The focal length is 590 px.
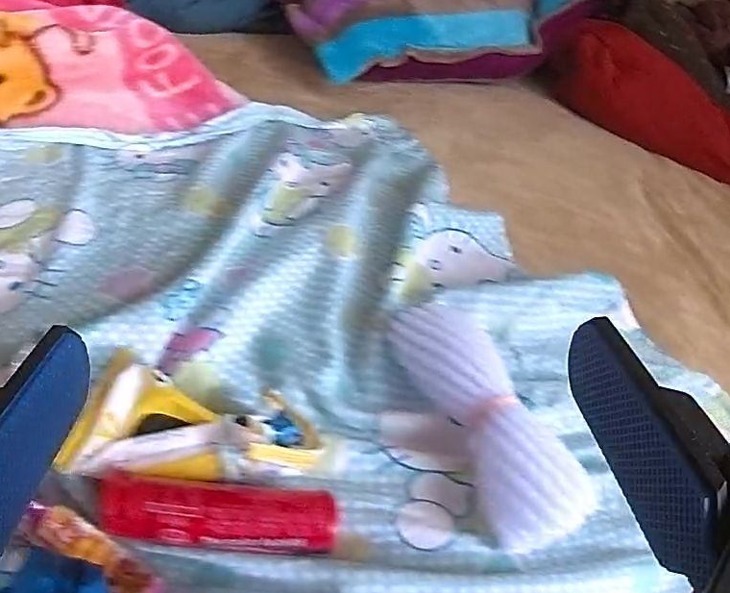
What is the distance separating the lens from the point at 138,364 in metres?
0.258

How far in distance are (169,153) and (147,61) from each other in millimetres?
122

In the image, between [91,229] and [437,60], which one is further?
[437,60]

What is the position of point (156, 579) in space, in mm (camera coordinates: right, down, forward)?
(-77, 115, 203)

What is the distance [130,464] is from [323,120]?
429mm

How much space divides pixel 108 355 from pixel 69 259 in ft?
0.298

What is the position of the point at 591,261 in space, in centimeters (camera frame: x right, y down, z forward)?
(19.4, -2.3, 48.4)

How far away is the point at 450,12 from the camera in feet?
2.258

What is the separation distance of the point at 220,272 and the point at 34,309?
111mm

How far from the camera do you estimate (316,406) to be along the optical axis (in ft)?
0.977

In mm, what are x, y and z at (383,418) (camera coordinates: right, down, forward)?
(10, 63, 301)

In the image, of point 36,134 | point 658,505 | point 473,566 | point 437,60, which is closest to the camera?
point 658,505

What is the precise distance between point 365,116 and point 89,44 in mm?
290

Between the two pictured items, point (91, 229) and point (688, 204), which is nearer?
point (91, 229)

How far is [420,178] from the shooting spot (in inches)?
18.99

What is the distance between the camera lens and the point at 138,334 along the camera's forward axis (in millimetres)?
279

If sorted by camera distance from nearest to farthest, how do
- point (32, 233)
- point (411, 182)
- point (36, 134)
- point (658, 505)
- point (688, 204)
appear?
point (658, 505)
point (32, 233)
point (36, 134)
point (411, 182)
point (688, 204)

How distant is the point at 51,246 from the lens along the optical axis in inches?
12.93

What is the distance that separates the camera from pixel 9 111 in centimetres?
40.9

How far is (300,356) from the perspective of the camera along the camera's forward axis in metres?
0.316

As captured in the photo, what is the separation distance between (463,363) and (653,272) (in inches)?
11.58

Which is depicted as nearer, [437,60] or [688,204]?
[688,204]

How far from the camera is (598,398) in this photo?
0.105m
